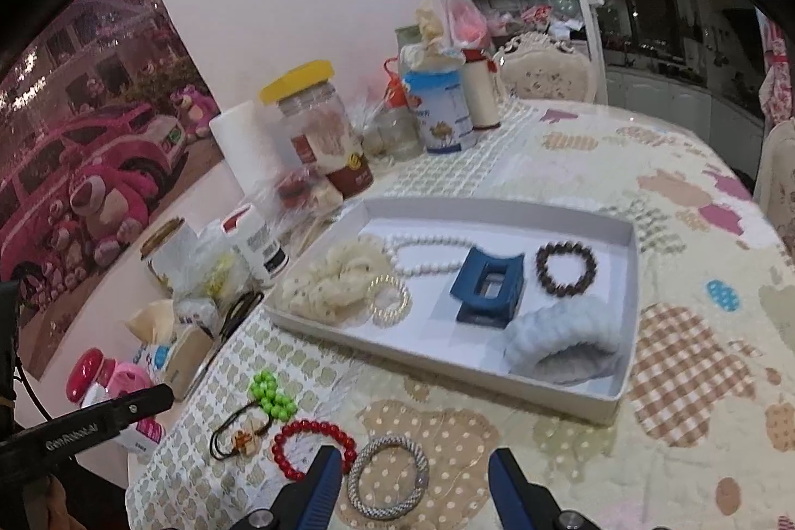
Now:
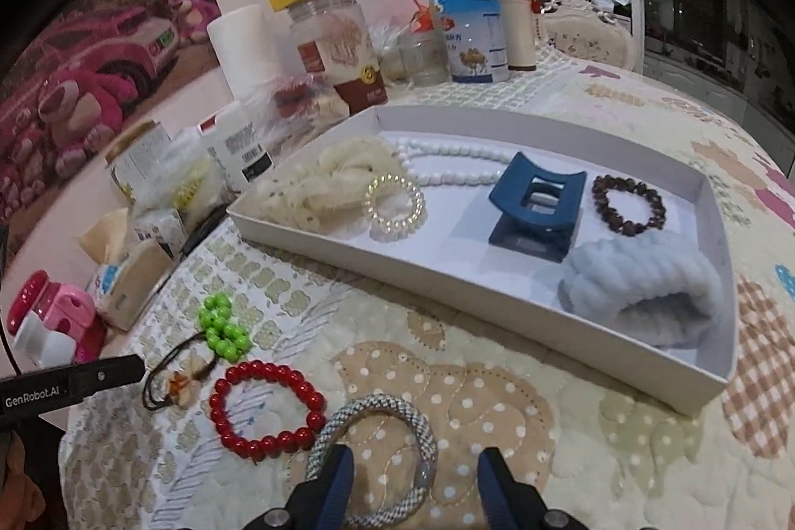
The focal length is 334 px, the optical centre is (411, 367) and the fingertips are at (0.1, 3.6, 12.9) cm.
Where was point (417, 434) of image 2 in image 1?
[414, 456]
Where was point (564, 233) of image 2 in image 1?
[506, 309]
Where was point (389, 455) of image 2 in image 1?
[399, 472]
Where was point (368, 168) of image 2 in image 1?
[366, 267]
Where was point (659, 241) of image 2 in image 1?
[566, 309]
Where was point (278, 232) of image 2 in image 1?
[307, 326]
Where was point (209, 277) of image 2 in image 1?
[252, 357]
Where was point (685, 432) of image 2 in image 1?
[602, 437]
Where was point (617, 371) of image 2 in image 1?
[544, 402]
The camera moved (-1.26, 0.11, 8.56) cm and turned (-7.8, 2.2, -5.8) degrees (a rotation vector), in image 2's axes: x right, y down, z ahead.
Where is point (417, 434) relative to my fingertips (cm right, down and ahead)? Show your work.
Same point in image 1: (414, 456)
Lens distortion: too large to triangulate
Depth ≈ 13.4 cm
Right of the camera = (x − centre x) × depth / focal length = (417 − 411) × 13.4 / 334 = 0.2 cm
Down from the camera = (y − centre y) × depth / focal length = (434 − 367) × 13.4 / 334 = 2.7 cm
Offset = (right, down, depth) − fingertips = (0.2, 2.7, 13.4) − (0.1, 3.6, 12.9) = (0.1, -0.9, 0.5) cm
Between the fingers? maybe
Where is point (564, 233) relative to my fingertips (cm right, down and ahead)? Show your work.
Same point in image 1: (506, 309)
Lens distortion: too large to triangulate
Depth ≈ 15.0 cm
Right of the camera ≈ 7.9 cm
Down from the camera ≈ -7.0 cm
Offset = (right, down, depth) − fingertips = (7.9, -7.0, 15.0) − (0.1, 3.6, 12.9) = (7.8, -10.6, 2.1) cm
Between the fingers? no
